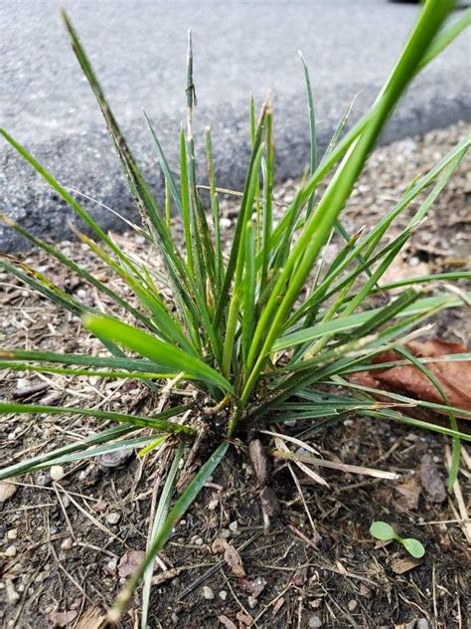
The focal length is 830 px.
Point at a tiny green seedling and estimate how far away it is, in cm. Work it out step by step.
Pixel: (392, 534)
Opposite edges: (371, 525), (424, 553)
Span in the image = sqrt((424 - 371)^2 + (553 - 525)^2) = 60 px
Actual span: about 2.5 cm
Distance from the camera = focal length * actual span / span in the image = 830 * 2.5 / 60 = 34.6 cm
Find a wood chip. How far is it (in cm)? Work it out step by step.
Pixel: (432, 480)
Opposite edges: (423, 455), (439, 503)
Span in the image = sqrt((439 - 423)^2 + (503 - 455)^2) = 51 px
Actual span: about 2.3 cm
Distance from the camera = focal length * actual span / span in the image = 830 * 2.3 / 51 = 37.4 cm
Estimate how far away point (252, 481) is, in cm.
34.0
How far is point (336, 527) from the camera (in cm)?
33.9
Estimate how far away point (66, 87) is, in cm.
46.0
